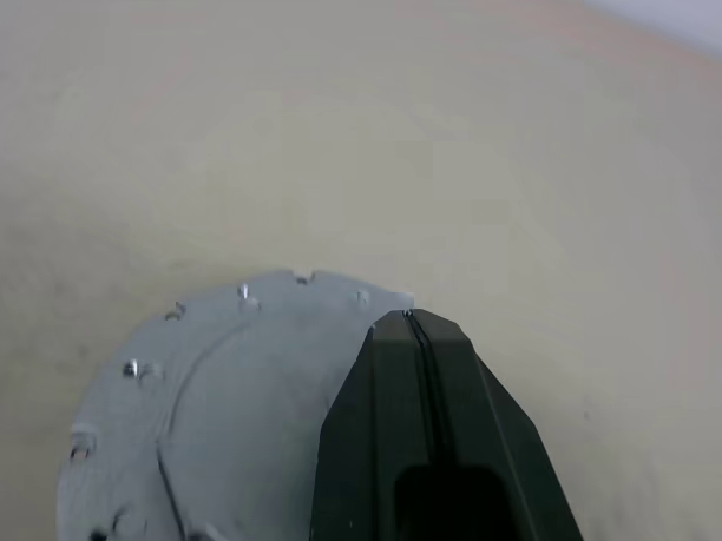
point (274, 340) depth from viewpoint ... 10.1 centimeters
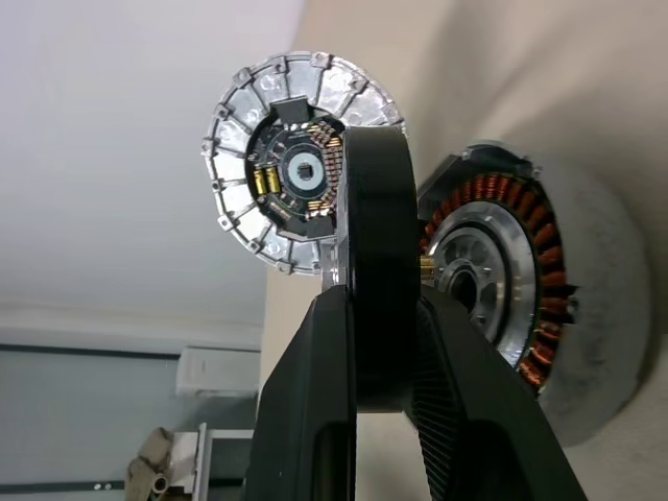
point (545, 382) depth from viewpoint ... 9.2 centimeters
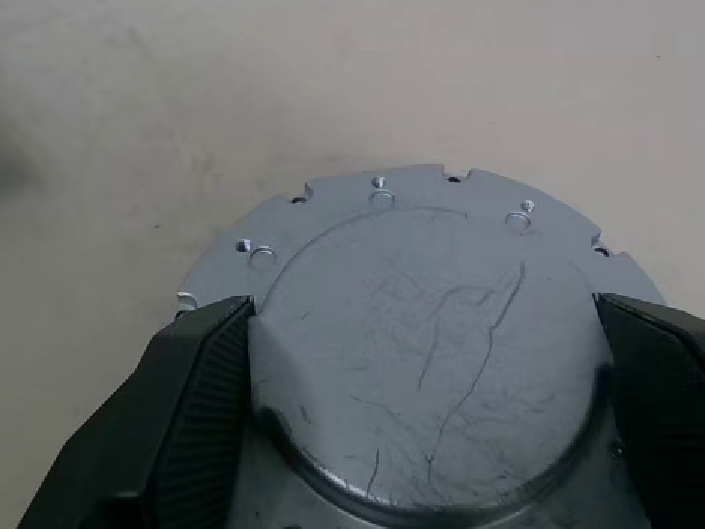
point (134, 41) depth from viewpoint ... 18.4 centimeters
